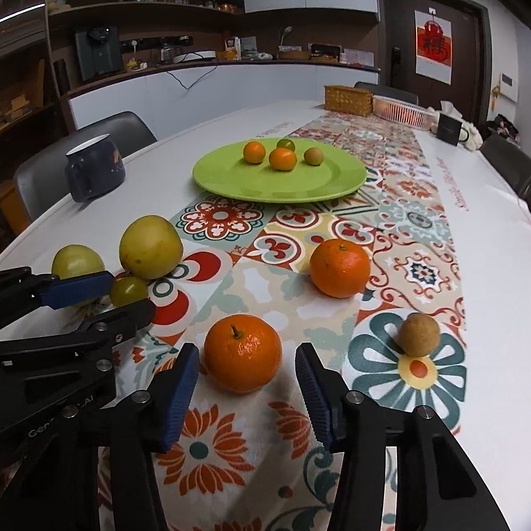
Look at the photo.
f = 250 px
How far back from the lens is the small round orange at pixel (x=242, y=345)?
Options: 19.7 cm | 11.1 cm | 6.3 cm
11.1 cm
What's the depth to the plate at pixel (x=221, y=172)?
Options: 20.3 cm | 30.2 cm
30.2 cm
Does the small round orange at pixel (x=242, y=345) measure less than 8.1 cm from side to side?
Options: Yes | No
Yes
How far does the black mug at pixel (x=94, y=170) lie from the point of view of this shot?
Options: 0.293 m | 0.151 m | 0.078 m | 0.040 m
0.293 m
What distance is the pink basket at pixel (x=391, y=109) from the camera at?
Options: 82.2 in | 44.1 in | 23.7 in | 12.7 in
23.7 in
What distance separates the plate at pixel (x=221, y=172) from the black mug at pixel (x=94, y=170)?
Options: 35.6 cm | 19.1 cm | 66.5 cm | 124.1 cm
19.1 cm
